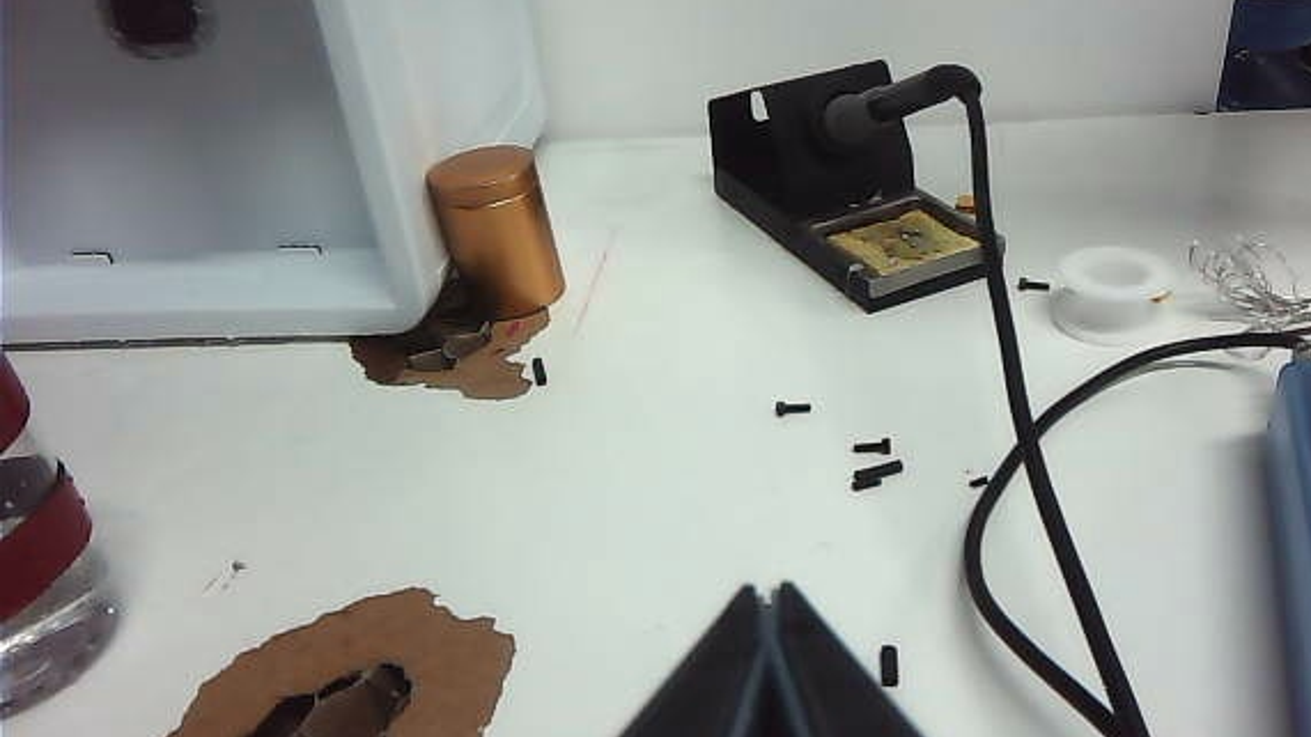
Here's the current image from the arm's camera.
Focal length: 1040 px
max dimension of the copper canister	7.7 cm
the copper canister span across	4.5 cm
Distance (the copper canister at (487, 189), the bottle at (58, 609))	22.6 cm
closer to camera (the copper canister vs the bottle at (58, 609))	The bottle
